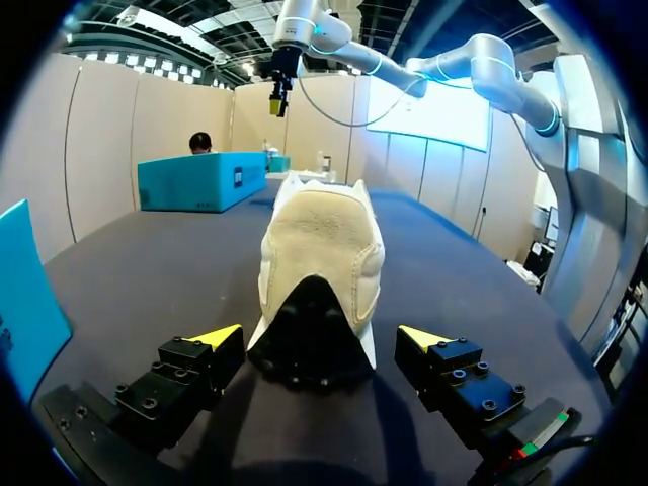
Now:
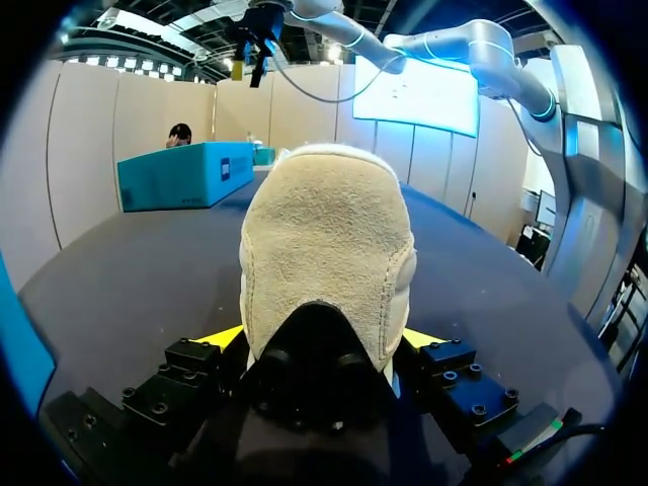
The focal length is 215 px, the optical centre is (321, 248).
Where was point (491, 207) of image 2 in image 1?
[501, 222]
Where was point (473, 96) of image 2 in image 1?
[485, 110]
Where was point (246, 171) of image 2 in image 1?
[258, 179]
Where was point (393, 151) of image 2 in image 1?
[405, 165]
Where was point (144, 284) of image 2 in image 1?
[159, 275]
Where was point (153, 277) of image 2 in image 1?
[168, 271]
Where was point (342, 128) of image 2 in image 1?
[356, 139]
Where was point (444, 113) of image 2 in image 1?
[456, 128]
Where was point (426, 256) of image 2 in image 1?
[416, 268]
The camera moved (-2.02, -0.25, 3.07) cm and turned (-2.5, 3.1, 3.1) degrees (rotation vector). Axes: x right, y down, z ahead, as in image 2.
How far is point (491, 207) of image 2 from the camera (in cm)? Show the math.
Same point in image 1: (501, 222)
Lens distortion: too large to triangulate
Depth ~ 189.4 cm
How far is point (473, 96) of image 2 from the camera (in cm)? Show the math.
Same point in image 1: (485, 110)
Lens distortion: too large to triangulate
Depth ~ 102.5 cm
